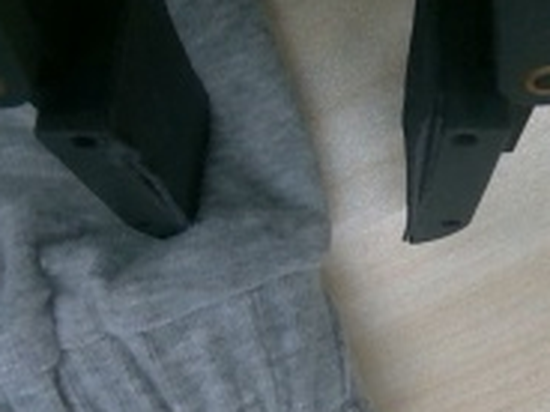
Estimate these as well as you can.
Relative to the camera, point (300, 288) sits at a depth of 10cm.
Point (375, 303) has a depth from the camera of 12cm.
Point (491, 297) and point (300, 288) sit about 5cm from each other.
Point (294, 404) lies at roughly 10cm from the camera.
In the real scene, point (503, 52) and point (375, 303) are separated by 7cm, point to point.
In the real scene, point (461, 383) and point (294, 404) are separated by 5cm, point to point.
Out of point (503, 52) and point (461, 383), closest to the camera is point (503, 52).
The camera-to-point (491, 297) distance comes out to 12cm.
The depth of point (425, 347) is 13cm.
